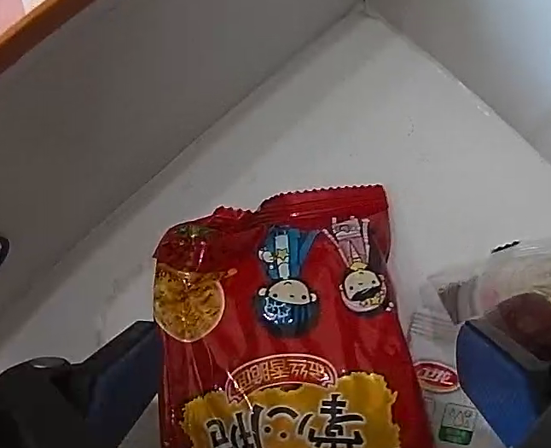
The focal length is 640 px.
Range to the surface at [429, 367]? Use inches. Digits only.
7.9
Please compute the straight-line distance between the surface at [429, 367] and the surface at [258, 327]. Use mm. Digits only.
59
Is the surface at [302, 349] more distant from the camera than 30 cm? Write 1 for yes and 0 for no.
0
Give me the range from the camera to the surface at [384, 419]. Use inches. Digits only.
7.0
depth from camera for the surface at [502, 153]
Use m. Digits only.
0.234
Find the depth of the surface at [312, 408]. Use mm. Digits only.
177
